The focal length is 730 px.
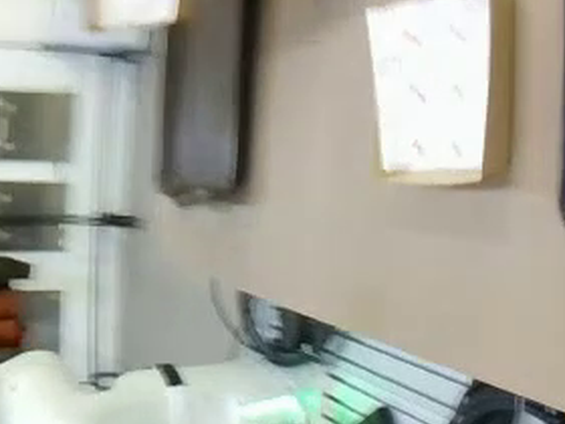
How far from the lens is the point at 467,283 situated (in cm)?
52.3

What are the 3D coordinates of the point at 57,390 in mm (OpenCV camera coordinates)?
(-283, 220, 869)

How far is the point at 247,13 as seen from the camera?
83.8cm

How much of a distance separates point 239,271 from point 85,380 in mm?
3655

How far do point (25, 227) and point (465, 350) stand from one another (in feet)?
12.712

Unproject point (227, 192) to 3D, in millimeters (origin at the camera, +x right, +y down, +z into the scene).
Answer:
(-65, -23, 858)

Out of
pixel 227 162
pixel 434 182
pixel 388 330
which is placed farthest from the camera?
pixel 227 162

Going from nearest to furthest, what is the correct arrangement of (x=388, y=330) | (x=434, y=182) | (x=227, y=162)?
(x=434, y=182) → (x=388, y=330) → (x=227, y=162)

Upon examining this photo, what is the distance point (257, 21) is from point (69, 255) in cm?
356.9

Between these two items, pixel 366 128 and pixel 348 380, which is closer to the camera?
pixel 366 128

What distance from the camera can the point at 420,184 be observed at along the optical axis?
0.543 meters

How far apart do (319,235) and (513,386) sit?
0.919 feet

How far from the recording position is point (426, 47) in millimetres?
549

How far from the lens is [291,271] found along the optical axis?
754 millimetres

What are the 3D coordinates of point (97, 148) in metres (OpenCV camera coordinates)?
(-1.091, -0.387, 4.252)

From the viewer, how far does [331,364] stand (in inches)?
36.96

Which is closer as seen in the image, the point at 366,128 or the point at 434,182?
the point at 434,182

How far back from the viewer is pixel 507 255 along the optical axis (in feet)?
1.599

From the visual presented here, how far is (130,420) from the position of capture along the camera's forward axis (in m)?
0.896

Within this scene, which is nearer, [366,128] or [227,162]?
[366,128]

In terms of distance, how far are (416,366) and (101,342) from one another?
3734 mm

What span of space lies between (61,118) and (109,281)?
3.316 ft

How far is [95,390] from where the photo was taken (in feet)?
2.970
